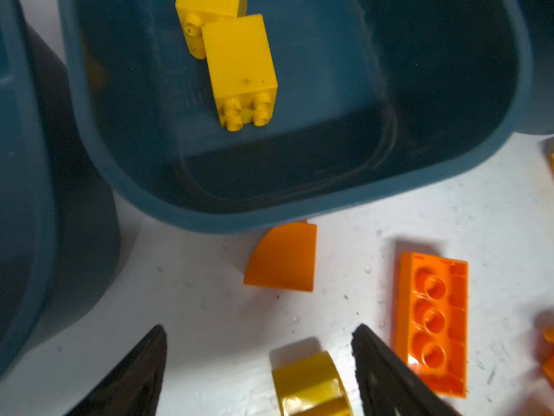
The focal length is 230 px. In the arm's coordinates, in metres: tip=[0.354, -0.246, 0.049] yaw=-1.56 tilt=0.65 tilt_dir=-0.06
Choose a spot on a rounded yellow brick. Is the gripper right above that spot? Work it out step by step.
Rounded yellow brick: at (309, 382)
Spot straight below the gripper: (252, 312)
Error right in the image: about 0.027 m
Error up in the image: about -0.026 m
Image right, in the arm's axes = (cos(yaw), sin(yaw)) = (cos(-1.56), sin(-1.56)) = (0.011, -1.000)
Image up, in the arm's axes = (-sin(yaw), cos(yaw)) = (1.000, 0.011)
Move = error right * image right + error up * image up = 0.027 * (0.011, -1.000) + (-0.026) * (1.000, 0.011) = (-0.026, -0.027) m
Target = tip + move = (0.354, -0.246) + (-0.026, -0.027) = (0.328, -0.273) m
Length of the move = sqrt((-0.026)^2 + (-0.027)^2) = 0.037 m
Lined up (within 0.02 m)? 0.037 >= 0.02, so no
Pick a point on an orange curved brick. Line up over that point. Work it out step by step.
Orange curved brick: at (283, 257)
Spot straight below the gripper: (252, 312)
Error right in the image: about 0.012 m
Error up in the image: about 0.029 m
Image right, in the arm's axes = (cos(yaw), sin(yaw)) = (cos(-1.56), sin(-1.56)) = (0.011, -1.000)
Image up, in the arm's axes = (-sin(yaw), cos(yaw)) = (1.000, 0.011)
Move = error right * image right + error up * image up = 0.012 * (0.011, -1.000) + 0.029 * (1.000, 0.011) = (0.029, -0.012) m
Target = tip + move = (0.354, -0.246) + (0.029, -0.012) = (0.383, -0.258) m
Length of the move = sqrt(0.029^2 + (-0.012)^2) = 0.031 m
Lined up before moving (within 0.02 m)? 0.031 >= 0.02, so no
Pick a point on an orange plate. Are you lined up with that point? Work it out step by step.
Orange plate: at (432, 320)
Spot straight below the gripper: (252, 312)
Error right in the image: about 0.097 m
Error up in the image: about -0.004 m
Image right, in the arm's axes = (cos(yaw), sin(yaw)) = (cos(-1.56), sin(-1.56)) = (0.011, -1.000)
Image up, in the arm's axes = (-sin(yaw), cos(yaw)) = (1.000, 0.011)
Move = error right * image right + error up * image up = 0.097 * (0.011, -1.000) + (-0.004) * (1.000, 0.011) = (-0.003, -0.097) m
Target = tip + move = (0.354, -0.246) + (-0.003, -0.097) = (0.351, -0.343) m
Length of the move = sqrt((-0.003)^2 + (-0.097)^2) = 0.097 m
Lined up (within 0.02 m)? 0.097 >= 0.02, so no
